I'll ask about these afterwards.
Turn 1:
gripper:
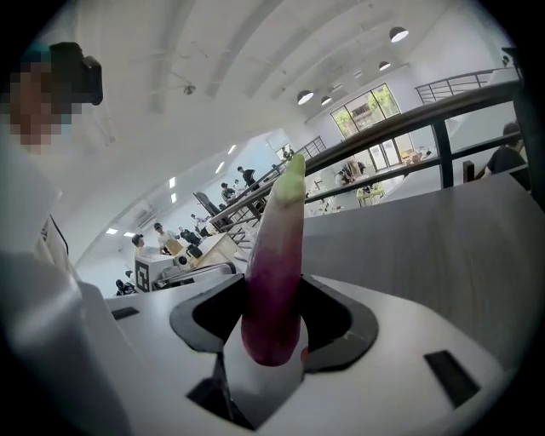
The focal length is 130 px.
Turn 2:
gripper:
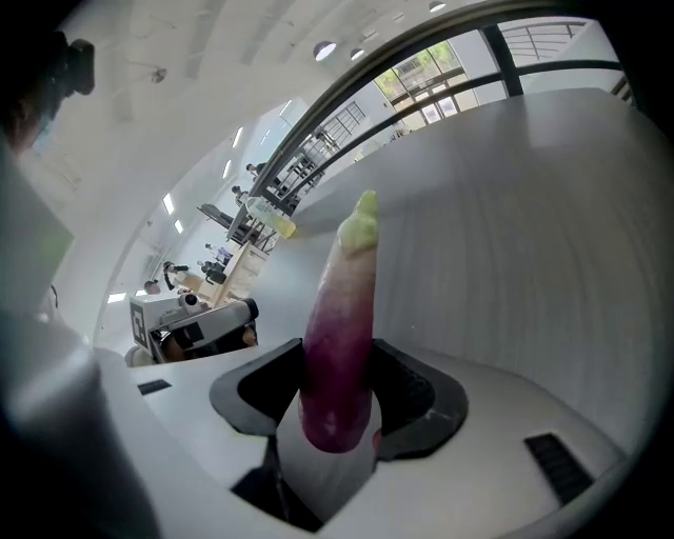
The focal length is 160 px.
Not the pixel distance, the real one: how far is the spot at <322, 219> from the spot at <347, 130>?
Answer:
6.20 m
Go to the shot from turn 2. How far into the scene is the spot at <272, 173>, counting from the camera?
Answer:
0.86 m
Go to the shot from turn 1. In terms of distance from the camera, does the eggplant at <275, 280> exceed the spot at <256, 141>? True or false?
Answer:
false
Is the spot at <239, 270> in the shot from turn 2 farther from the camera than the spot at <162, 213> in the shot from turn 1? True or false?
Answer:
false
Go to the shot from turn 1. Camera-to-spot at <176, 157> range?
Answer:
2.13 m
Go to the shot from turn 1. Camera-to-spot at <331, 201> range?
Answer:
6.51 m
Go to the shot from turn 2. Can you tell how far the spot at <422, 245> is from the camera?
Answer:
0.18 m
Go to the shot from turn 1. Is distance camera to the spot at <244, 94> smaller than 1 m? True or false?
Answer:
false
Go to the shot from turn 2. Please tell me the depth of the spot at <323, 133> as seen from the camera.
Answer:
4.37 m
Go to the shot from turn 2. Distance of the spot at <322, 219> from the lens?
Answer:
0.44 m
